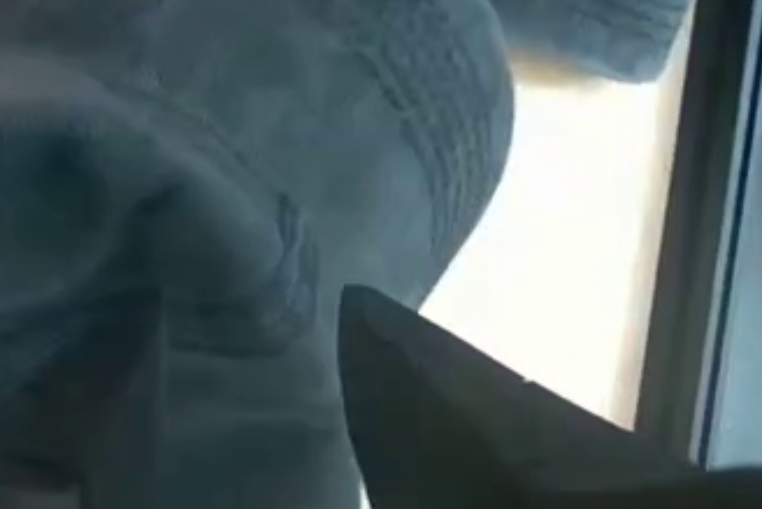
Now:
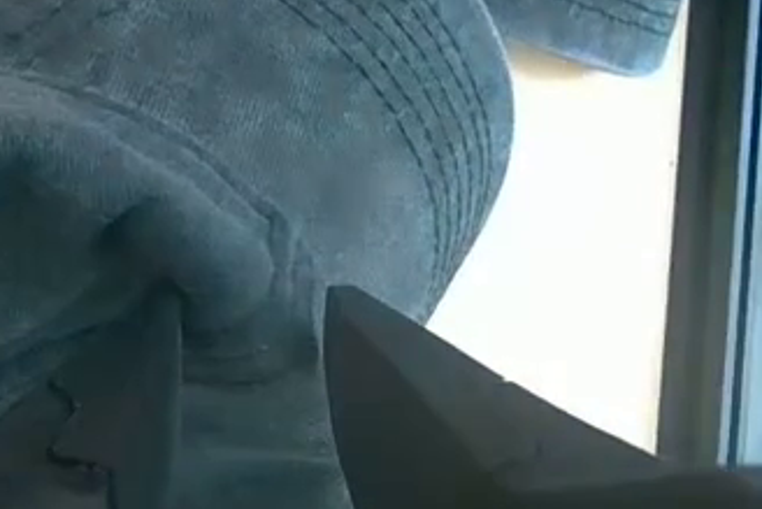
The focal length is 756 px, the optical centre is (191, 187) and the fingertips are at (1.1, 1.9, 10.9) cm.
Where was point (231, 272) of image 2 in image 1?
[243, 252]
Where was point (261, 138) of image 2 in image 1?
[278, 130]
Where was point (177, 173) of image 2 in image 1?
[201, 159]
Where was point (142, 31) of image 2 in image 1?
[173, 25]
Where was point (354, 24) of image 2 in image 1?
[368, 26]
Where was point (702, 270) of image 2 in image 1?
[689, 271]
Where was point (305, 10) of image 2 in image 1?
[324, 11]
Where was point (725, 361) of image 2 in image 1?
[704, 356]
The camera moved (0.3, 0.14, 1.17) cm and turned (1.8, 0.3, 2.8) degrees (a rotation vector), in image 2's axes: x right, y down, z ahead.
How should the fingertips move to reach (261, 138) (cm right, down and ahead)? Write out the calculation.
Same point in image 1: (278, 130)
Lens distortion: small
Corrected for the turn = (278, 130) rotated by (-1.8, -0.3, -2.8) degrees = (272, 150)
Shift in y = 150 - 138 = 12 px
Pixels from centre = 150 - 187 = -37 px
Depth = (focal length × move down - pixels from centre × move ahead) / shift = (756 × 0.14 - (-37) × 1.17) / 12 = (105.84 - (-43.29)) / 12 = 149.13 / 12 = 12.4 cm
Right of the camera = (x - centre x) × depth / focal length = (261 - 191) × 12.4 / 756 = 1.1 cm
Down from the camera = (y - centre y) × depth / focal length = (138 - 187) × 12.4 / 756 = -0.8 cm
Offset = (right, down, depth) - fingertips = (1.1, -0.8, 12.4) - (1.1, 1.9, 10.9) = (0.0, -2.7, 1.5) cm
Between the fingers? no
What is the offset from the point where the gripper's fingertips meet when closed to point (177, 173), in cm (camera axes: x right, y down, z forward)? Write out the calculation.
Same point in image 1: (201, 159)
Lens distortion: small
Corrected for the turn = (201, 159) rotated by (-1.8, -0.3, -2.8) degrees = (196, 182)
Shift in x = 196 - 177 = 19 px
Pixels from centre = 196 - 191 = 5 px
Depth = (focal length × move right - pixels from centre × move ahead) / shift = (756 × 0.3 - 5 × 1.17) / 19 = (226.8 - 5.85) / 19 = 220.95 / 19 = 11.6 cm
Right of the camera = (x - centre x) × depth / focal length = (177 - 191) × 11.6 / 756 = -0.2 cm
Down from the camera = (y - centre y) × depth / focal length = (173 - 187) × 11.6 / 756 = -0.2 cm
Offset = (right, down, depth) - fingertips = (-0.2, -0.2, 11.6) - (1.1, 1.9, 10.9) = (-1.3, -2.1, 0.7) cm
Between the fingers? maybe
